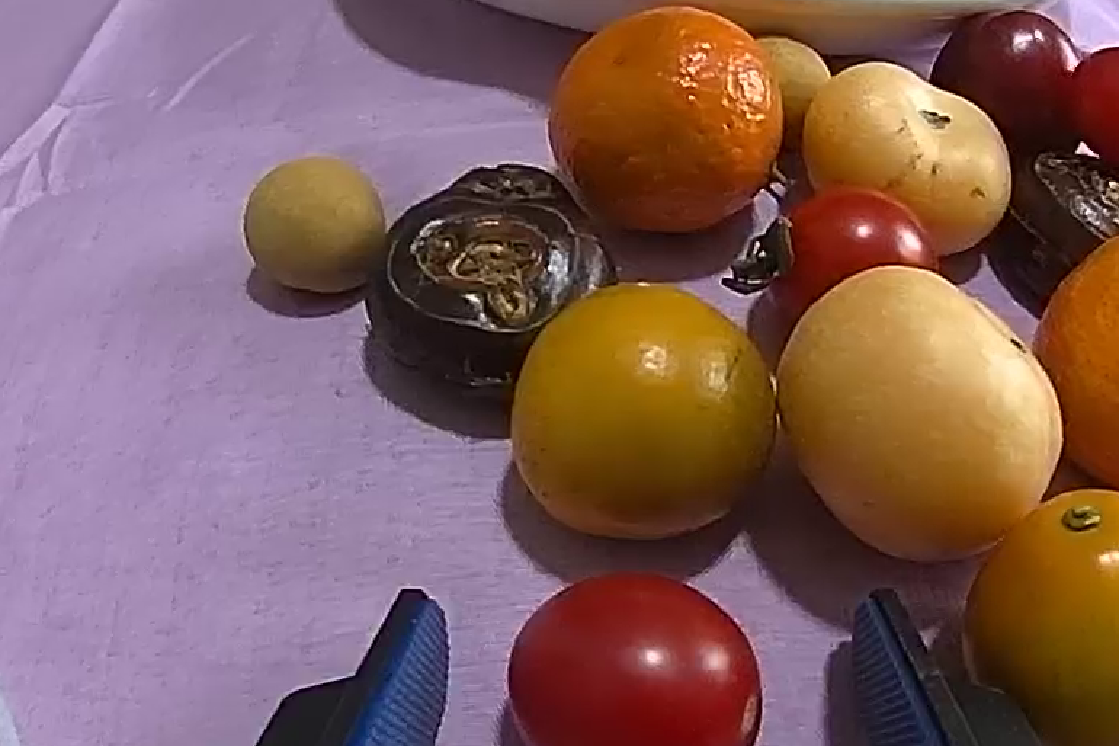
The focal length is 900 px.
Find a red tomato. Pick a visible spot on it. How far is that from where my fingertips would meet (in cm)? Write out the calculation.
Where the fingertips would meet: at (649, 614), depth ≈ 13.1 cm
Red tomato: at (632, 690), depth ≈ 9.5 cm
Ahead = object depth - fingertip depth = 9.5 - 13.1 = -3.6 cm
Right of the fingertips ≈ -0.2 cm
Down from the fingertips ≈ -0.1 cm
Straight-line distance = sqrt(ahead^2 + right^2 + down^2) = sqrt((-3.6)^2 + (-0.2)^2 + (-0.1)^2) = 3.6 cm
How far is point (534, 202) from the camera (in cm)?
15.7
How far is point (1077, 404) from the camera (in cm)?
13.2
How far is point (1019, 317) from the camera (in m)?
0.172
